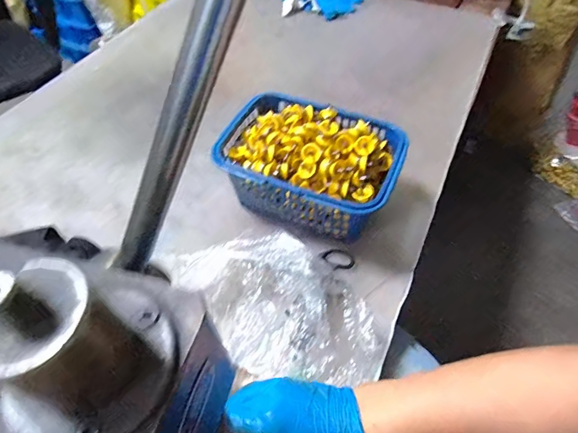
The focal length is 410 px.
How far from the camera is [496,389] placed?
321 millimetres

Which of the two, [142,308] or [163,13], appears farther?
[163,13]

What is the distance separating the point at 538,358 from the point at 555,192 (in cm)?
132.3

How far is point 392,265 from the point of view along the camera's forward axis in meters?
0.576

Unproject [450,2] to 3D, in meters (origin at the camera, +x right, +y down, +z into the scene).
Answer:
(0.412, -0.546, 1.028)

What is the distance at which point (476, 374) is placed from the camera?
1.082 feet

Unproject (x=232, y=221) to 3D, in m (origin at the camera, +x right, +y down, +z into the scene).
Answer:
(-0.086, 0.008, 0.625)

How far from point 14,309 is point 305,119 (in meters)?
0.533

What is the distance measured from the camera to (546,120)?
4.620ft

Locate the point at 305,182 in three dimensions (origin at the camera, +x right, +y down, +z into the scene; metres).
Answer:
(0.023, -0.046, 0.544)

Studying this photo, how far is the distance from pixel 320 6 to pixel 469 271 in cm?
96.8

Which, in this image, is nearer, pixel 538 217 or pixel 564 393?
pixel 564 393

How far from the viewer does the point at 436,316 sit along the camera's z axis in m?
1.384

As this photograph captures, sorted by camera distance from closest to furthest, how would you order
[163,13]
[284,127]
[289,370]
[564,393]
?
[564,393] < [289,370] < [284,127] < [163,13]

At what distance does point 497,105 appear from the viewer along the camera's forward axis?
1.457 metres

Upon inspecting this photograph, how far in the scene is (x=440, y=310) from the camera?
138.1 cm

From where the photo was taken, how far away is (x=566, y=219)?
1.347m

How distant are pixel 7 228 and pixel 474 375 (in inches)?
25.57

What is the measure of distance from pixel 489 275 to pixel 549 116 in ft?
1.954

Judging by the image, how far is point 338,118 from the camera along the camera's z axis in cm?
60.6

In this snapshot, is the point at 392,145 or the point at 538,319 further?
the point at 538,319

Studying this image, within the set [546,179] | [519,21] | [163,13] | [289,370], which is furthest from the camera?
[546,179]

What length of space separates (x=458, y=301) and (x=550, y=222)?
40.6cm
